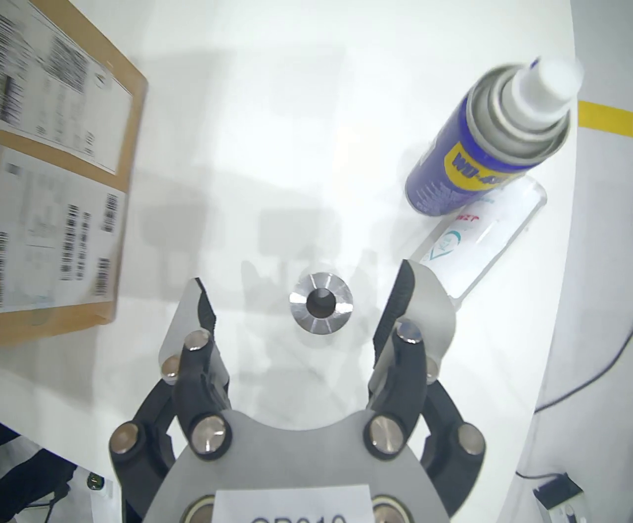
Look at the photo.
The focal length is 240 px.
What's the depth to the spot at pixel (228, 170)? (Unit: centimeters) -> 21.3 centimeters
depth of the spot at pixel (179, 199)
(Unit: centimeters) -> 21.9 centimeters
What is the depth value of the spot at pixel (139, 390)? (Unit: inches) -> 8.7 inches
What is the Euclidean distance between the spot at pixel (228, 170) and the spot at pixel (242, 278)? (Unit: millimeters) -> 98 millimeters
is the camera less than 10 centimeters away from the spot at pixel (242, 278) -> no
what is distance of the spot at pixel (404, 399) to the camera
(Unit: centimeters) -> 6.4 centimeters
